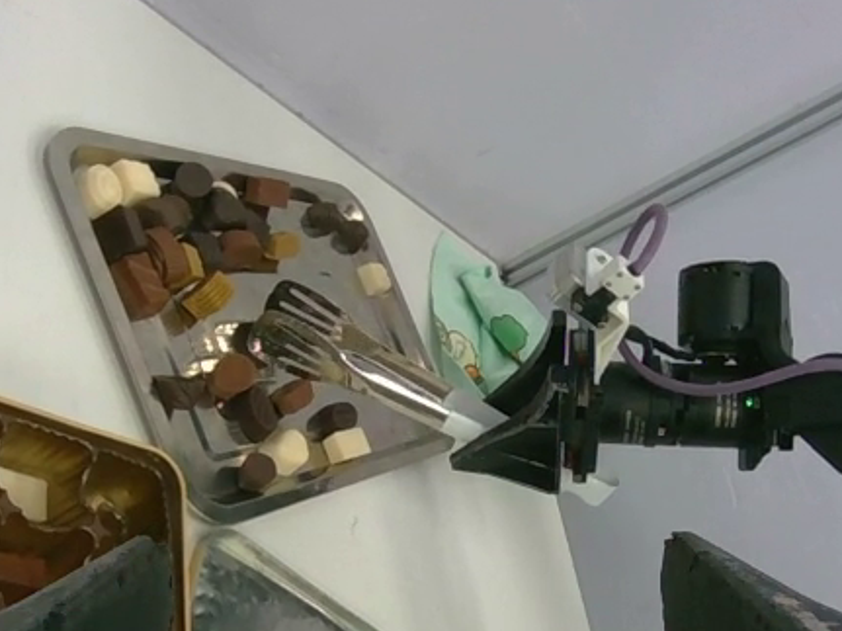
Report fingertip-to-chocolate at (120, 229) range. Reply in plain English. Roughly 0.410 meters.
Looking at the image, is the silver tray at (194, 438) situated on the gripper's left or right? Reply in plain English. For the silver tray at (194, 438), it's left.
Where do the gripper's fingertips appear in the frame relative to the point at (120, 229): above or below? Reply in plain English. The gripper's fingertips appear below the point at (120, 229) in the frame.
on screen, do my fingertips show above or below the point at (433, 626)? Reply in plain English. The fingertips appear above the point at (433, 626) in the picture.
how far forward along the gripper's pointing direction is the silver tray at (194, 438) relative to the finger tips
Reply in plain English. About 0.244 meters along the axis.
